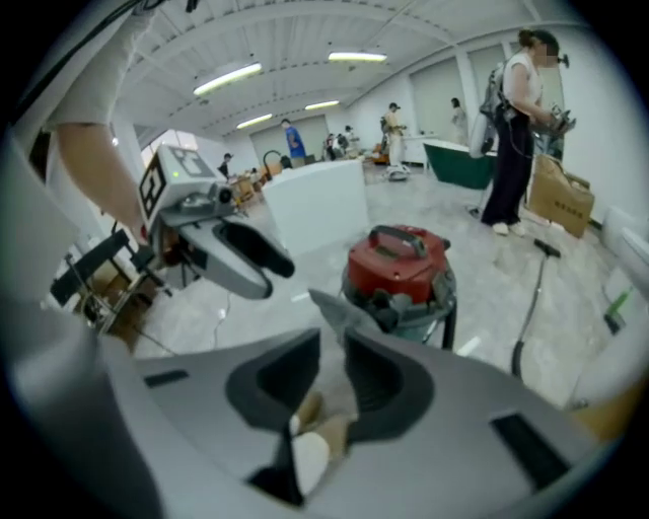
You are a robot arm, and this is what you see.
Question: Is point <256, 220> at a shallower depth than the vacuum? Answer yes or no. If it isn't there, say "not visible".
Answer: No

